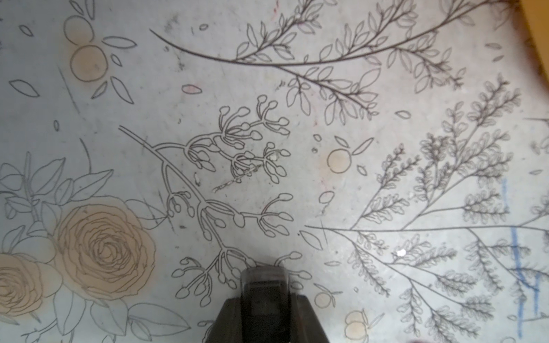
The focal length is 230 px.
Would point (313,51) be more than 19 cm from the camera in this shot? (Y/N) N.
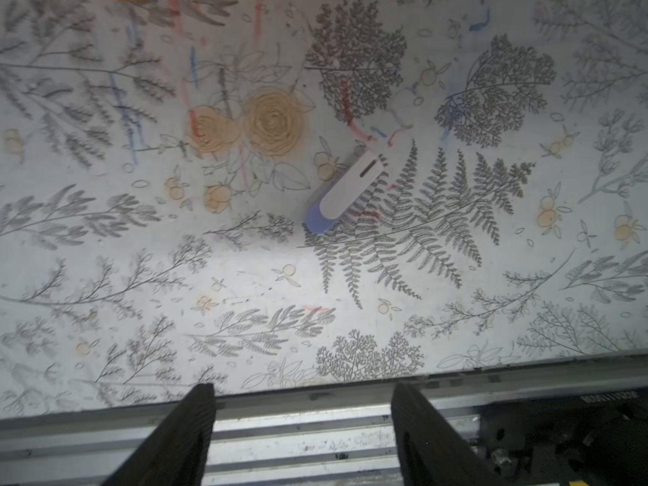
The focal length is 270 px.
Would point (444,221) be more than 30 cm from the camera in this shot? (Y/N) N.
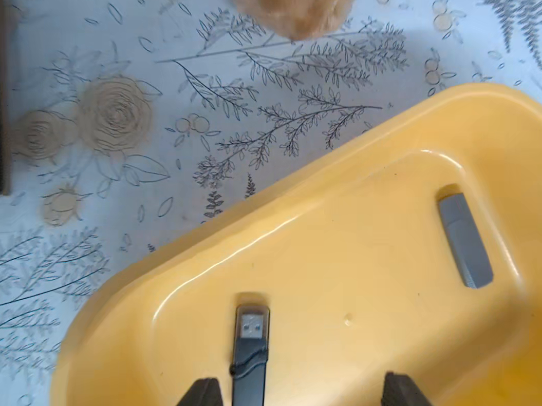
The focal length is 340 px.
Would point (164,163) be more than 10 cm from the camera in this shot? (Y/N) Y.
